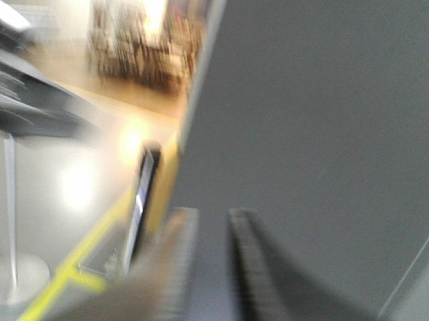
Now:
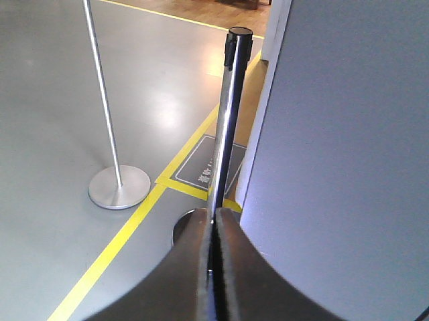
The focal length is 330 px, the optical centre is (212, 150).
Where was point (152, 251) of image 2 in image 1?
out of view
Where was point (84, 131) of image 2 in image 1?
out of view
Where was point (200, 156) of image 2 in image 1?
[108, 241]
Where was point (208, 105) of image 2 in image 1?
[120, 185]
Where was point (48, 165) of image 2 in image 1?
out of view
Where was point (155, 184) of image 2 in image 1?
[55, 273]
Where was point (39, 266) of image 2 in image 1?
out of view
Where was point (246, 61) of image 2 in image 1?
[153, 169]
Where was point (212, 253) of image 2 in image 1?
on the gripper
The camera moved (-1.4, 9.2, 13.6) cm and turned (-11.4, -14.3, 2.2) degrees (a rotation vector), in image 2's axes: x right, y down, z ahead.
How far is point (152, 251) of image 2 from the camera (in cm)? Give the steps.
Same point in image 1: out of view, so can't triangulate
Estimated depth ≈ 129.8 cm
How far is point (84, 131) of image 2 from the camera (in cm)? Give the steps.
Same point in image 1: out of view, so can't triangulate
Estimated depth ≈ 186.1 cm
